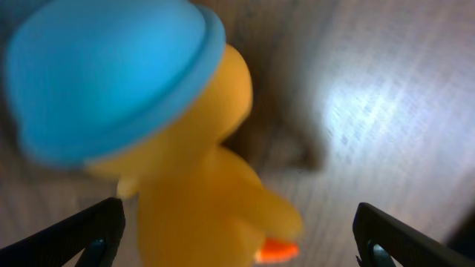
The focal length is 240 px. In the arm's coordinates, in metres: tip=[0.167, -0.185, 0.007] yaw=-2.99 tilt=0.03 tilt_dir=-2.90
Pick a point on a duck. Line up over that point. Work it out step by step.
Duck: pixel (201, 200)
Going straight down, the gripper lands at: (234, 220)
Gap right in the image: about -0.011 m
Gap up in the image: about 0.019 m
Image right, in the arm's axes = (cos(yaw), sin(yaw)) = (cos(-2.99), sin(-2.99)) = (-0.989, -0.151)
Image up, in the arm's axes = (-sin(yaw), cos(yaw)) = (0.151, -0.989)
Move = gap right * image right + gap up * image up = -0.011 * (-0.989, -0.151) + 0.019 * (0.151, -0.989) = (0.014, -0.017) m
New position = tip + move = (0.167, -0.185) + (0.014, -0.017) = (0.181, -0.202) m
Length of the move = sqrt(0.014^2 + (-0.017)^2) = 0.022 m
Lined up before moving (within 0.02 m)? 0.022 >= 0.02, so no
